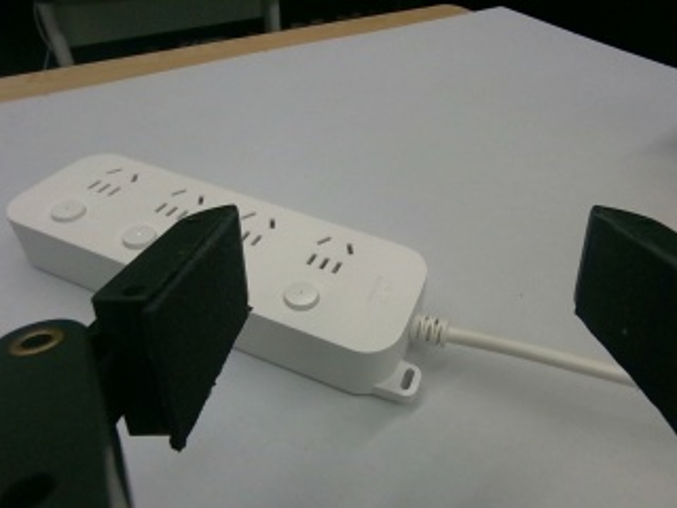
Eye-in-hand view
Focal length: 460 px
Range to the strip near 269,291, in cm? about 20.0 cm
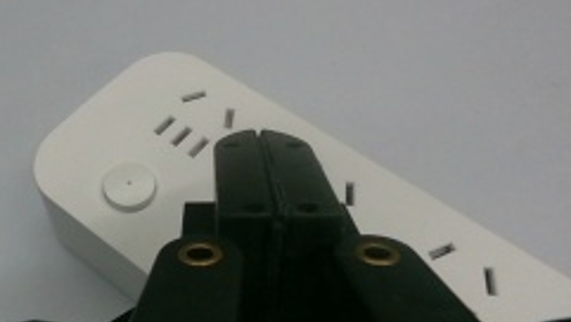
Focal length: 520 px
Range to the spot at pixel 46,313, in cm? about 14.3 cm
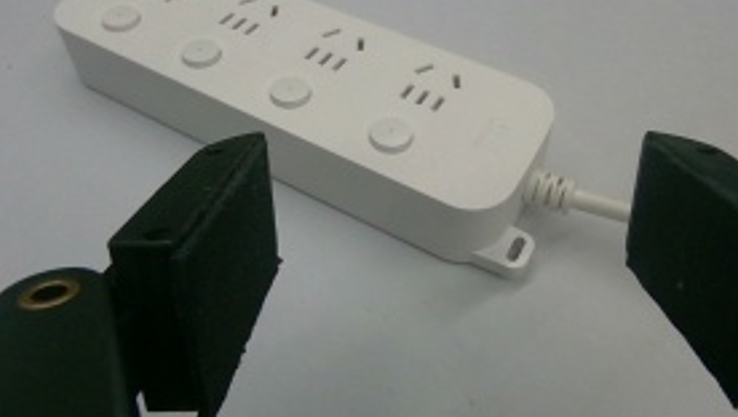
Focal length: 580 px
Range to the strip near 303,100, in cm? about 20.8 cm
